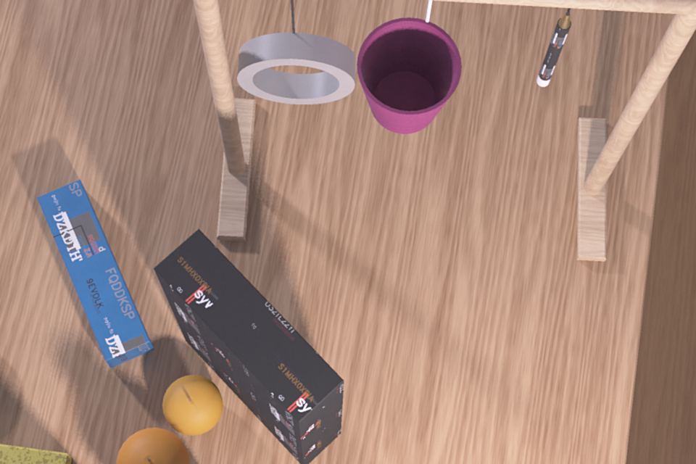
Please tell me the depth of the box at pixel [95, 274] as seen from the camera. around 1.49 meters
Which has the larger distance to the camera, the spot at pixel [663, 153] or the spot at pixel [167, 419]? the spot at pixel [663, 153]
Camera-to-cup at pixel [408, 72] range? around 1.24 meters
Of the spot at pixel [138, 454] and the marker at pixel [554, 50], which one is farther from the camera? the spot at pixel [138, 454]
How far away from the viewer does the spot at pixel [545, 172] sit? around 1.57 meters
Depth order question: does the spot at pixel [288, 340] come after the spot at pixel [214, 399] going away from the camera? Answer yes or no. no
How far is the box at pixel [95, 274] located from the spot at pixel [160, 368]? around 0.12 meters
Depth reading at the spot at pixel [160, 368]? around 1.50 meters
